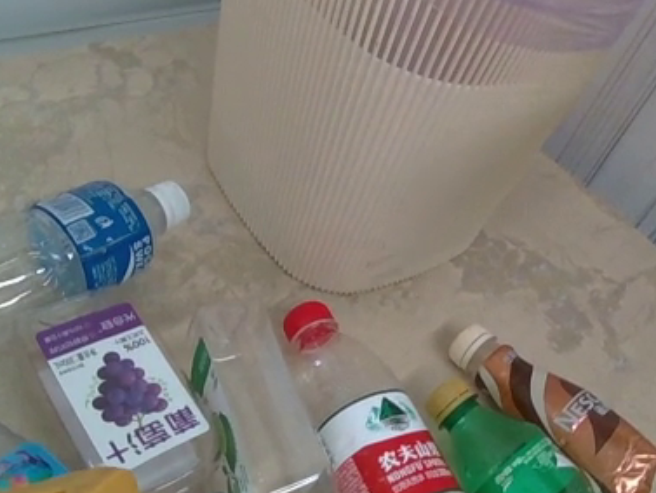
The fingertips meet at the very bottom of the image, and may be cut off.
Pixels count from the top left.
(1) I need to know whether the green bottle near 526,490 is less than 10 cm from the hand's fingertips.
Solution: no
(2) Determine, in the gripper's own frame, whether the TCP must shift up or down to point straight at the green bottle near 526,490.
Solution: down
